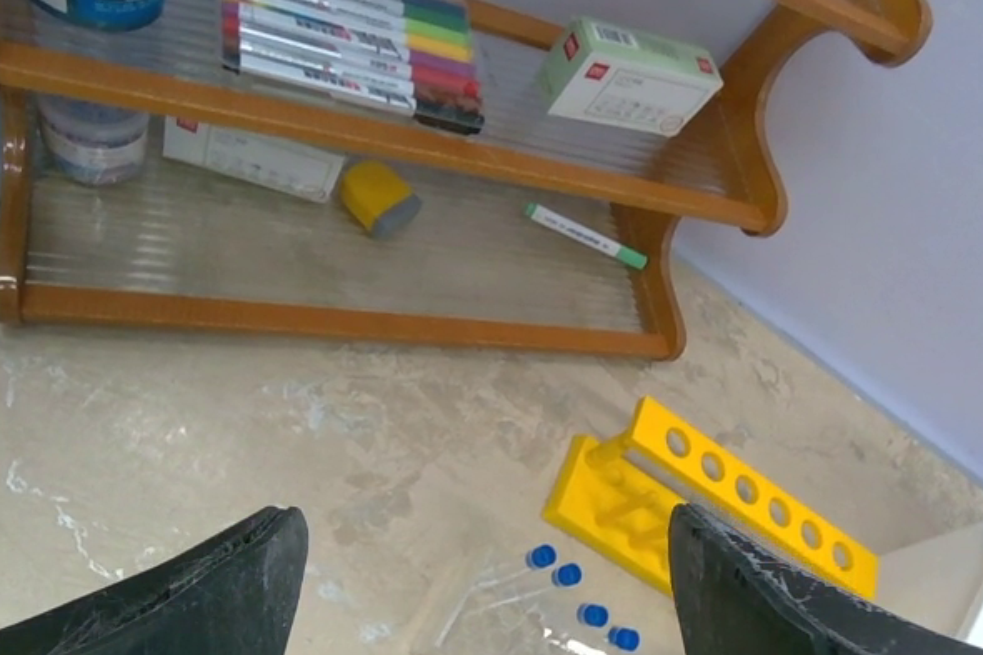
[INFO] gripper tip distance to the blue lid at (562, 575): 0.372 m
